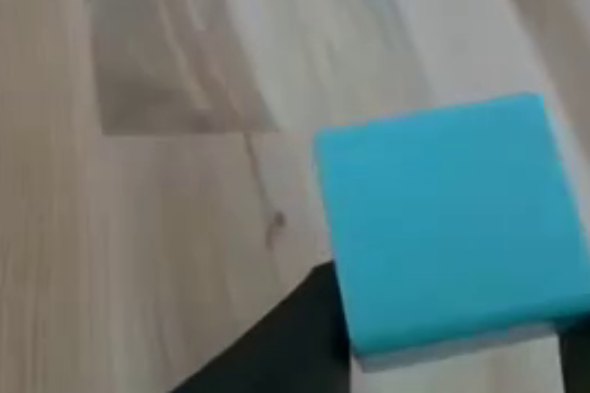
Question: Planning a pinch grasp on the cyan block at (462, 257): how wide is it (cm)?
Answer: roughly 2.9 centimetres

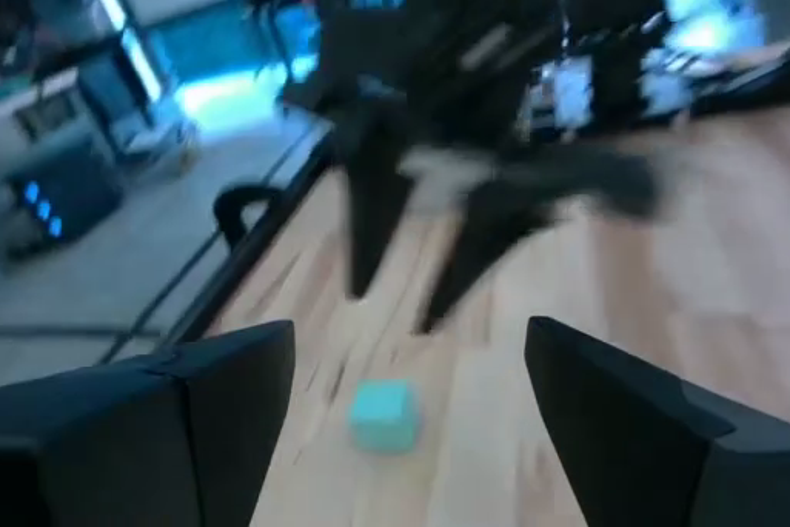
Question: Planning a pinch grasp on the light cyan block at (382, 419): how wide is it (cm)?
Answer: roughly 4.1 centimetres

